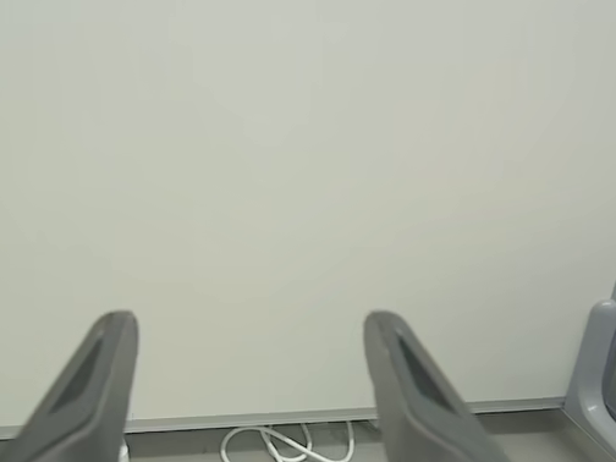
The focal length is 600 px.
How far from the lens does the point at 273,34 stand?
655mm

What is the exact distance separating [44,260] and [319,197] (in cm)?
33.6

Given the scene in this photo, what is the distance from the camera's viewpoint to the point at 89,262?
69.7cm

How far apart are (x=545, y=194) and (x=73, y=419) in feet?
2.572

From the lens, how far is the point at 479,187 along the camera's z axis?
0.761 metres

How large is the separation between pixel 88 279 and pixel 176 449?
310 millimetres

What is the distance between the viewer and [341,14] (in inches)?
26.06

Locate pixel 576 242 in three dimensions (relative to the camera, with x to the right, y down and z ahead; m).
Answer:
(0.356, 0.017, 0.815)

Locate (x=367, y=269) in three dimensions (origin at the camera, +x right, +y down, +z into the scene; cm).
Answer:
(7.6, 5.0, 77.0)

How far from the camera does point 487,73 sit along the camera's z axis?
71.5 cm

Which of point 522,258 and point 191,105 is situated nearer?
point 191,105

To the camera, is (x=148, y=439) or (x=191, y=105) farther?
(x=148, y=439)

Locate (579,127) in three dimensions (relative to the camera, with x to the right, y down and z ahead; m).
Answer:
(0.331, -0.125, 0.760)

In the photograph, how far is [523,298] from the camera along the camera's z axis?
831 millimetres

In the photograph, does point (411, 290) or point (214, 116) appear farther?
point (411, 290)

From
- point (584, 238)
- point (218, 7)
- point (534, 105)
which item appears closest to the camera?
point (218, 7)

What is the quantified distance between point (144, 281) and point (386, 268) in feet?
1.005

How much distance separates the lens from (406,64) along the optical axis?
2.273ft

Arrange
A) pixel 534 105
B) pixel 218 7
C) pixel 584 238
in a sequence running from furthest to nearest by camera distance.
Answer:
pixel 584 238, pixel 534 105, pixel 218 7

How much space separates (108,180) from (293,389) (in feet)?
1.224

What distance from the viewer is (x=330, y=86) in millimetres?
685

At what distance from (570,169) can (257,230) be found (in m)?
0.399

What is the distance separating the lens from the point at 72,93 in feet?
2.079
